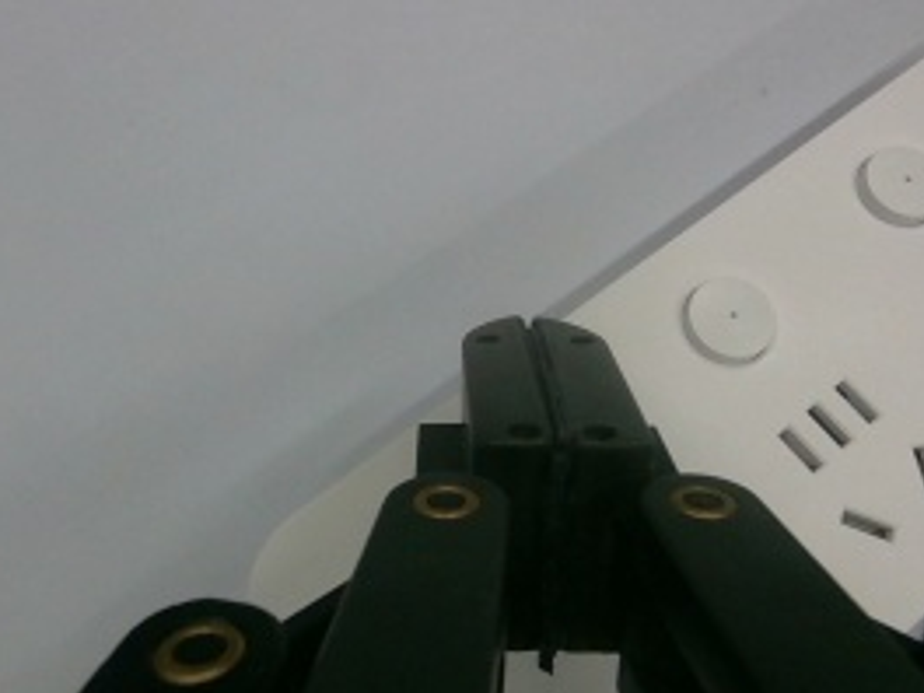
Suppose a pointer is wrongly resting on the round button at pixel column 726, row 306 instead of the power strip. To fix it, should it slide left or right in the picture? right
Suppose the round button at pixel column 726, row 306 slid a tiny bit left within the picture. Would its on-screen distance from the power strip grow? yes
